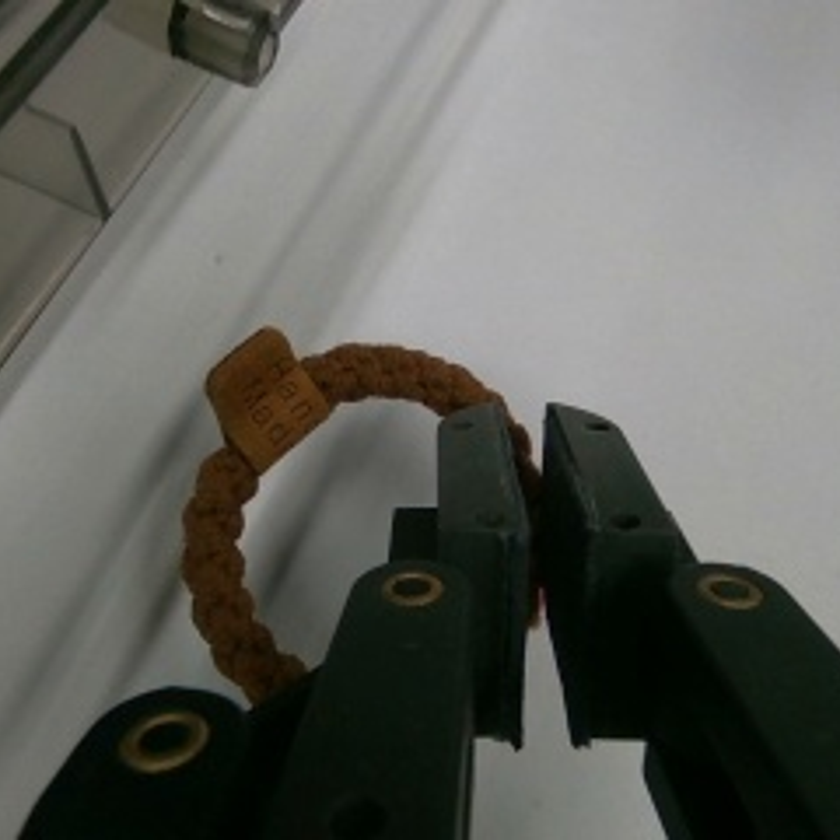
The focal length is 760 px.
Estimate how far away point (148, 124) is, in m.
0.145
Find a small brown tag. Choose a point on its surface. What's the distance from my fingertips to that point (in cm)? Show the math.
Where the fingertips would meet: at (519, 470), depth ≈ 11.4 cm
Small brown tag: at (267, 397), depth ≈ 9.1 cm
Forward = object depth - fingertip depth = 9.1 - 11.4 = -2.3 cm
Right of the fingertips ≈ -3.2 cm
Down from the fingertips ≈ -1.0 cm
Distance = √(forward² + right² + down²) = √((-2.3)² + (-3.2)² + (-1.0)²) = 4.1 cm
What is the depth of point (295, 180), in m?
0.146
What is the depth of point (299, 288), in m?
0.139
